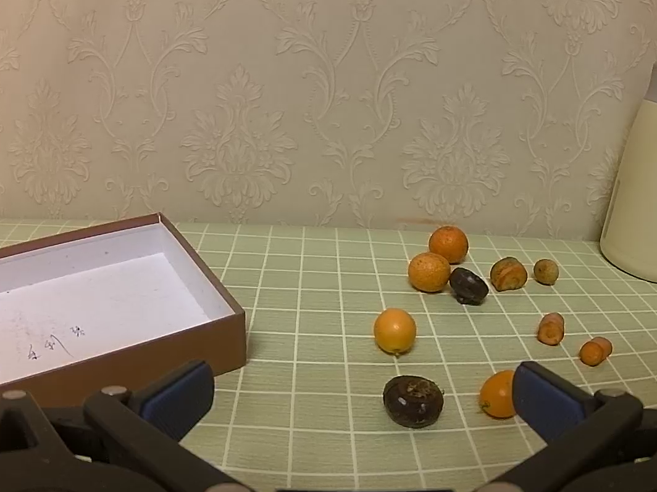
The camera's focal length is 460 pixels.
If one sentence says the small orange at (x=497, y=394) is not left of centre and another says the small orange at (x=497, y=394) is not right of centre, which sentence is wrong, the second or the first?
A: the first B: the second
B: the second
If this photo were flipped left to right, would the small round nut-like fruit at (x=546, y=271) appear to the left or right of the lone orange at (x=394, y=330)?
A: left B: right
A: left
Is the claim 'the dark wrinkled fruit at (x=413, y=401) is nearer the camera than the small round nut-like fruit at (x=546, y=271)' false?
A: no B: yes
A: no
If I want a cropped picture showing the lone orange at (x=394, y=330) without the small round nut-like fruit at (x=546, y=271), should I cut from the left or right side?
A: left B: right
B: right
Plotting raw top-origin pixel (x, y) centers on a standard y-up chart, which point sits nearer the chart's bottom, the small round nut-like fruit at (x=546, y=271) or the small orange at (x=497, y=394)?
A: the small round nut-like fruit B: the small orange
A: the small round nut-like fruit
